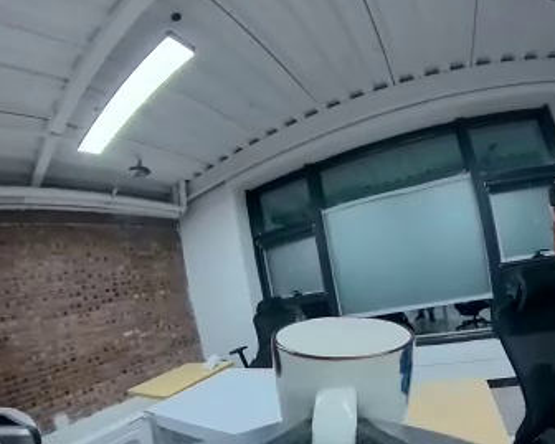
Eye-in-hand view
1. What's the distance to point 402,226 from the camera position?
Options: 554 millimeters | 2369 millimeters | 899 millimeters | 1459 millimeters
2369 millimeters
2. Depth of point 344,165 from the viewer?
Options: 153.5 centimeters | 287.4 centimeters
287.4 centimeters
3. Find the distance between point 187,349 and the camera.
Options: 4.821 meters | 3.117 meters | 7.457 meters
3.117 meters
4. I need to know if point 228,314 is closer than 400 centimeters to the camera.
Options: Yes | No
Yes
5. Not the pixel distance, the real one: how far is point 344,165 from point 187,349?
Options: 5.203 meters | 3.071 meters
3.071 meters
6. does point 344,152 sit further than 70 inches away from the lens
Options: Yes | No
Yes
